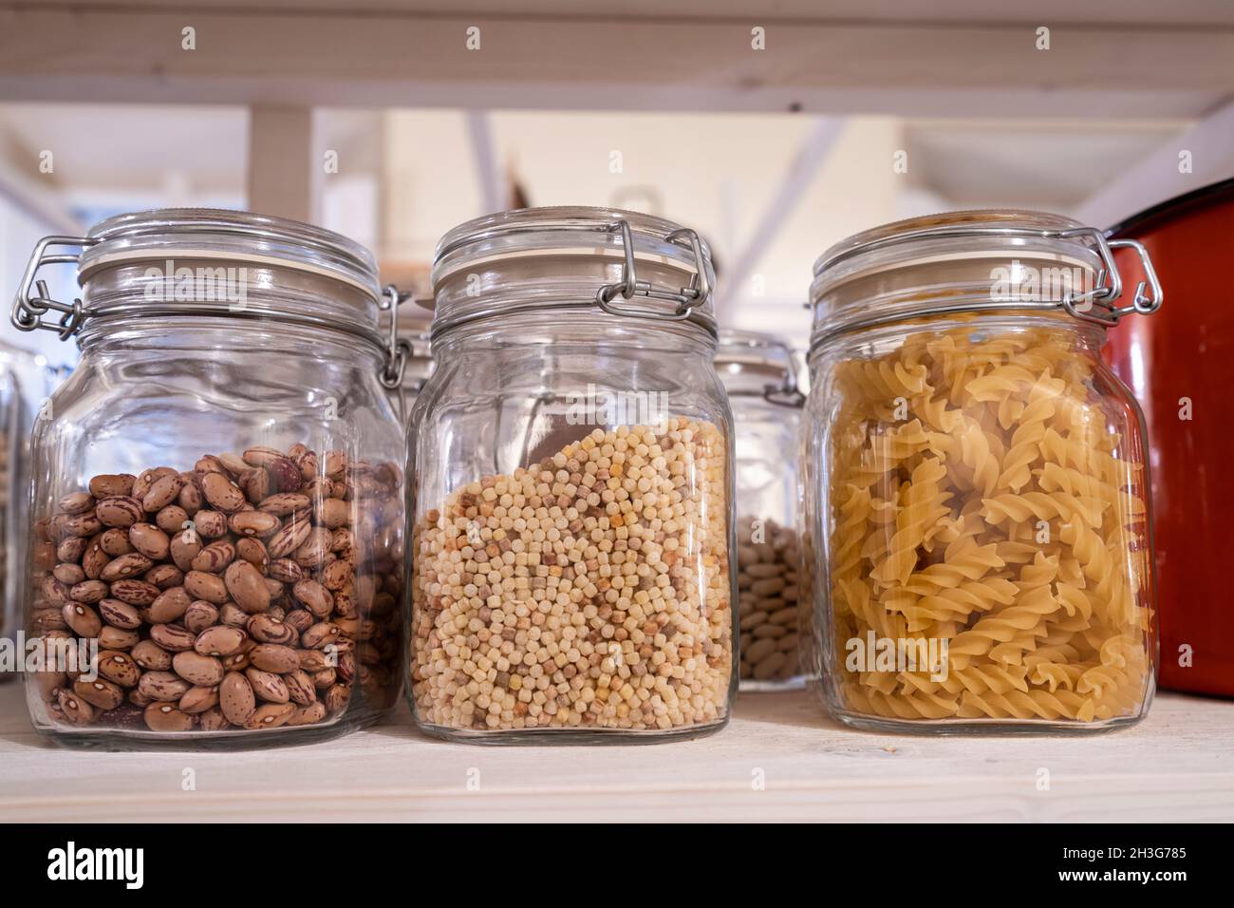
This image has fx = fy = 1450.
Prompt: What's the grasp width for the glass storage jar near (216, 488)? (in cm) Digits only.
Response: 11.9

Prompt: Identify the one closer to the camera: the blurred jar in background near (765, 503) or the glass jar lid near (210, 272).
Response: glass jar lid

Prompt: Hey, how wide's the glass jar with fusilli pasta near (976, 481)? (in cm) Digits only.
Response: 11.0

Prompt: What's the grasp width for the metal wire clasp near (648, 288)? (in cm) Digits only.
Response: 3.7

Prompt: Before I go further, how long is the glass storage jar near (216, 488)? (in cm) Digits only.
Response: 17.2

